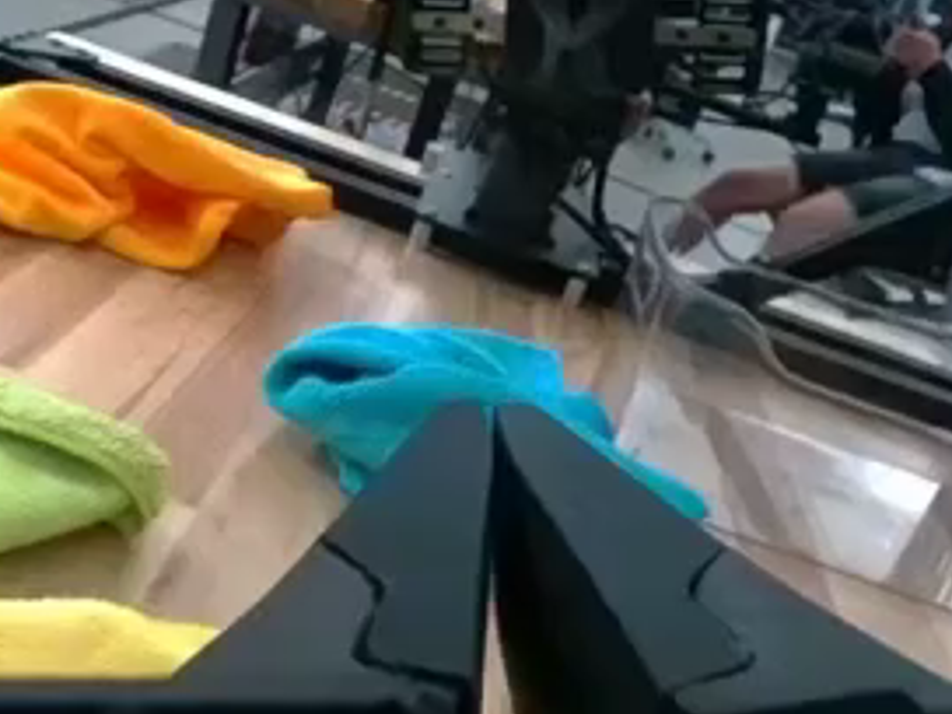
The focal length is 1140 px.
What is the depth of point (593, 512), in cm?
7.9
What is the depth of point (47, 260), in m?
0.546
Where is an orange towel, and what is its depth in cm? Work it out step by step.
Position in the image: (40, 159)
Opposite edges: (46, 233), (93, 91)
Span in the image = √((93 - 46)² + (233 - 91)²) = 150 px
Real span ≈ 7.7 cm
Distance = focal length × real span / span in the image = 1140 × 7.7 / 150 = 58.5 cm
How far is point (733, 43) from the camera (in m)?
0.566
